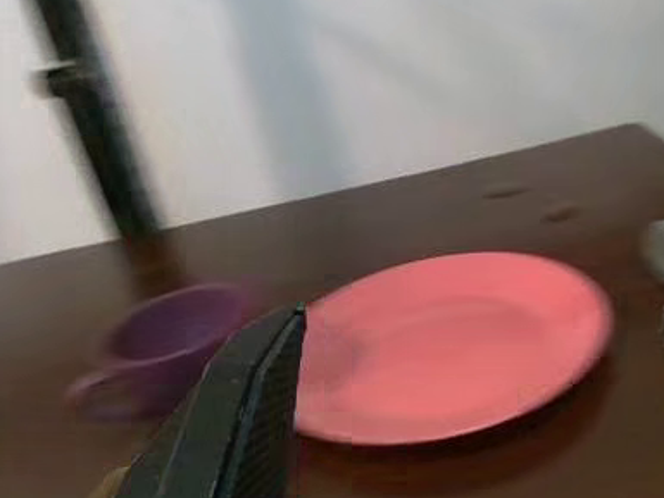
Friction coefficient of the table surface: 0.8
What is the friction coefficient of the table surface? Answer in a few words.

It is 0.8

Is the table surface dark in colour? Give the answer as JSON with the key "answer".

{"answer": "yes"}

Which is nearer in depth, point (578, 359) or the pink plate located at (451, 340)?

Point (578, 359) is nearer.

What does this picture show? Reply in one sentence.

A pink plate and a purple cup sit on a dark brown table in front of a pale wall, with a black gripper finger in the foreground.

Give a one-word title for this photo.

Tableware

